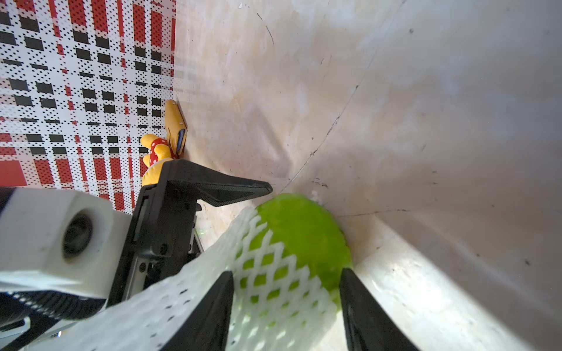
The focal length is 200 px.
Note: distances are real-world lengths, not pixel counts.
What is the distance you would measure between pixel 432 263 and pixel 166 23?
65.9 cm

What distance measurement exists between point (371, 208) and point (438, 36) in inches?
3.45

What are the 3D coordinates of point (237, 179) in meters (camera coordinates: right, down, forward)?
(-0.037, 0.005, 0.162)

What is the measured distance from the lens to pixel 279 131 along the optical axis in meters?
0.18

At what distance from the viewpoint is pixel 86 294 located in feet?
0.38

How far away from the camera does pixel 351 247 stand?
0.447 ft

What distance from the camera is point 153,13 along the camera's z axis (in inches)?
18.31

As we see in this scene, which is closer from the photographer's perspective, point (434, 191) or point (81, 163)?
point (434, 191)

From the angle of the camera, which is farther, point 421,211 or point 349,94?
point 349,94

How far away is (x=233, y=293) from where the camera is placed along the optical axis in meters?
0.09

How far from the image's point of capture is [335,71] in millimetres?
135

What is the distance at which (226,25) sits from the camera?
252mm

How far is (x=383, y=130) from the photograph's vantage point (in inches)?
4.46

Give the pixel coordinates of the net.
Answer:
(274,273)

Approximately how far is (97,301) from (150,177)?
1.035 feet

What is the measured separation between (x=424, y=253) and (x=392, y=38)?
4.25 inches

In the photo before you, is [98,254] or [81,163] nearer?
[98,254]

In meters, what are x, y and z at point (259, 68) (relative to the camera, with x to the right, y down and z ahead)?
(-0.025, -0.101, 0.204)
